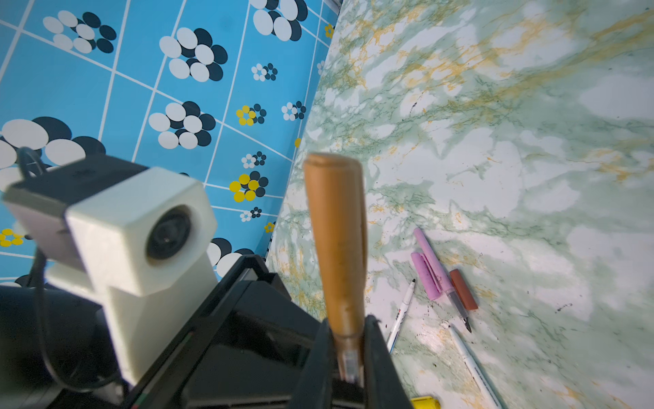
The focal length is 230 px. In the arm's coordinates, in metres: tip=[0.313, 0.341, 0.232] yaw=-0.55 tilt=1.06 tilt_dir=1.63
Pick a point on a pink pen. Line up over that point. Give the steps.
Pink pen: pixel (434, 280)
Where the gripper would land: (491, 300)
Offset right in the image: about -0.056 m
Offset up in the image: about 0.019 m
Image right, in the arm's axes = (cos(yaw), sin(yaw)) = (cos(-0.55), sin(-0.55)) = (0.853, -0.523)
Image up, in the arm's axes = (-sin(yaw), cos(yaw)) = (0.523, 0.853)
Move = offset right * image right + offset up * image up = -0.056 * (0.853, -0.523) + 0.019 * (0.523, 0.853) = (-0.038, 0.045) m
Target = tip + move = (0.313, 0.341) + (-0.038, 0.045) = (0.275, 0.386) m
Length of the move = sqrt((-0.038)^2 + 0.045^2) = 0.059 m
Lined up before moving (within 0.02 m)? 0.059 >= 0.02, so no
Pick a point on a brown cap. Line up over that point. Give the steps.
Brown cap: pixel (462, 288)
Where the gripper would land: (491, 300)
Offset right in the image: about -0.024 m
Offset up in the image: about 0.011 m
Image right, in the arm's axes = (cos(yaw), sin(yaw)) = (cos(-0.55), sin(-0.55)) = (0.853, -0.523)
Image up, in the arm's axes = (-sin(yaw), cos(yaw)) = (0.523, 0.853)
Move = offset right * image right + offset up * image up = -0.024 * (0.853, -0.523) + 0.011 * (0.523, 0.853) = (-0.015, 0.022) m
Target = tip + move = (0.313, 0.341) + (-0.015, 0.022) = (0.298, 0.363) m
Length of the move = sqrt((-0.015)^2 + 0.022^2) = 0.027 m
Lined up before moving (within 0.02 m)? 0.027 >= 0.02, so no
